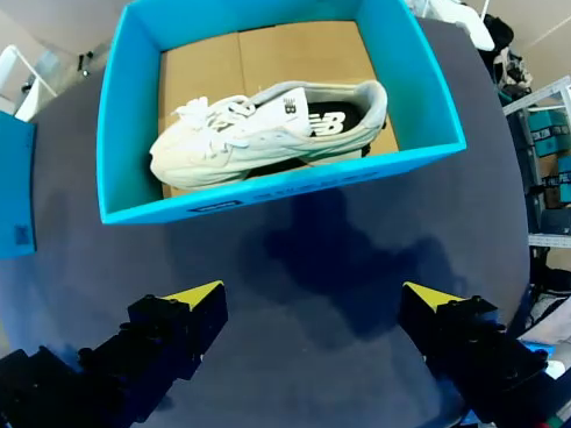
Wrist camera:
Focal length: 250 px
the spot at (330, 300) range from camera	329mm
the spot at (505, 88) range from camera	942mm
depth at the spot at (279, 370)	327mm
camera depth of the spot at (316, 356)	328mm
the spot at (275, 99) distance to camera	224mm
the spot at (171, 56) depth	323mm
point-to-point distance the spot at (171, 56)–the spot at (275, 99)	263mm
the spot at (316, 356) to the spot at (225, 80) straight line	441mm
